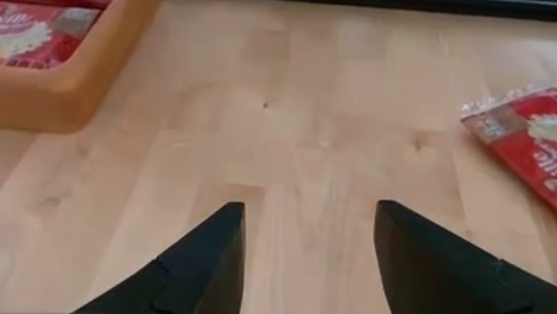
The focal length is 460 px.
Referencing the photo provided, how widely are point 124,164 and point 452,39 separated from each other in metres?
0.352

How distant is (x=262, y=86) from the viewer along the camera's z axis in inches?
16.45

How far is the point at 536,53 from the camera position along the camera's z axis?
0.467 meters

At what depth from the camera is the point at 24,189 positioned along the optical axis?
1.075 feet

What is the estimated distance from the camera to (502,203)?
0.330 metres

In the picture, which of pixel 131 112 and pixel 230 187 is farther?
pixel 131 112

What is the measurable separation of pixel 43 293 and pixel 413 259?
260mm

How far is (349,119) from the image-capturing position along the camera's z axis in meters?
0.389

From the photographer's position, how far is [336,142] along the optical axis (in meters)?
0.369

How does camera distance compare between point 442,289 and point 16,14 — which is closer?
point 442,289

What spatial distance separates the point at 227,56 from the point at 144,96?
0.306 feet

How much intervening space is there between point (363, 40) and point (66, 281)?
35.3 cm

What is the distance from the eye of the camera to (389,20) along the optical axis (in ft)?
1.660

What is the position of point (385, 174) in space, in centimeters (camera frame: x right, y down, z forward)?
(8.0, 1.3, 34.7)

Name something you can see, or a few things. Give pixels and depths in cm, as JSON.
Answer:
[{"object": "orange basket", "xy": [96, 59], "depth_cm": 36.5}]

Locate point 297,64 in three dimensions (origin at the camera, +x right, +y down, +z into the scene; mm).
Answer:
(18, -88, 443)

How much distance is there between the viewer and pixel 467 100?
16.16 inches

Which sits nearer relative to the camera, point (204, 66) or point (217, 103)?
point (217, 103)
